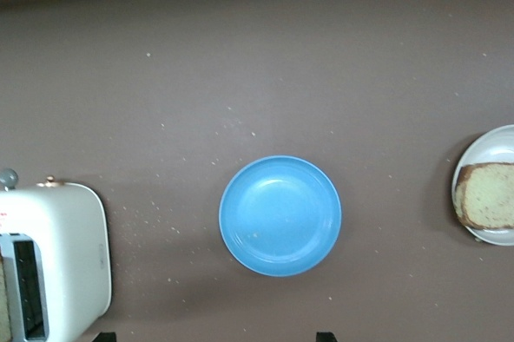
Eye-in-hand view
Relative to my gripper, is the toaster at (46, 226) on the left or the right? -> left
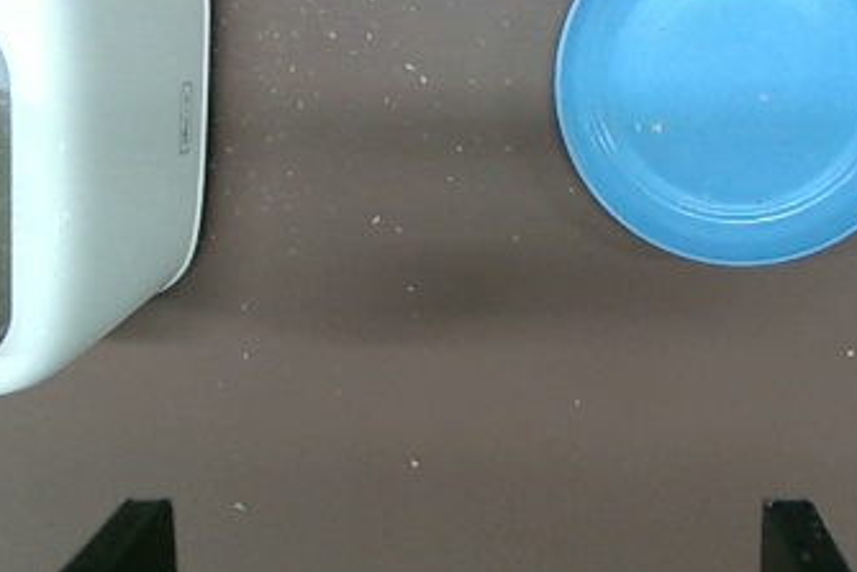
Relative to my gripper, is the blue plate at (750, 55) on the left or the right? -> right
